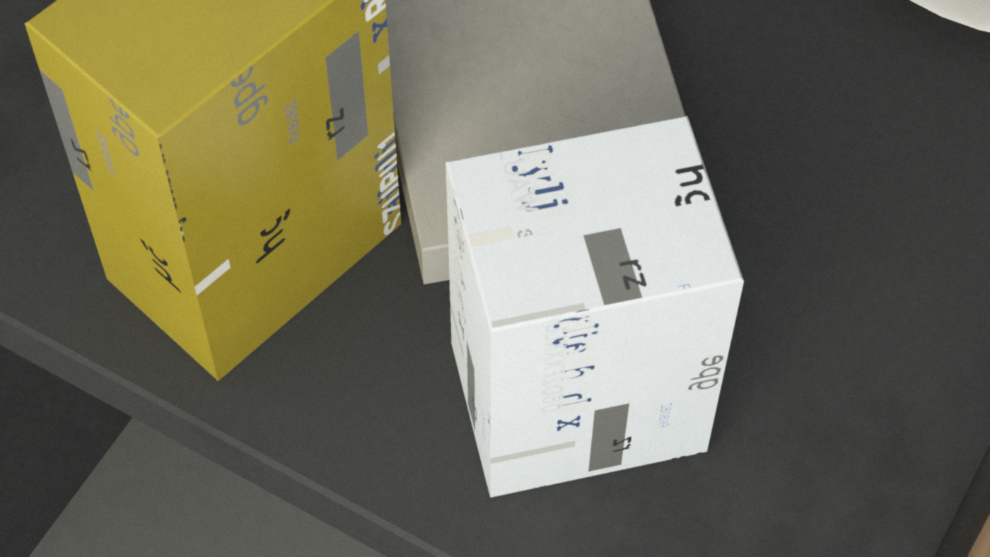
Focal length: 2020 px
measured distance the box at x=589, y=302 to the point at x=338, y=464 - 5.8 inches
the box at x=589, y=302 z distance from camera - 23.8 inches
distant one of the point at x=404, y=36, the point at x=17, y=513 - the point at x=17, y=513
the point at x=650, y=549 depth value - 27.4 inches
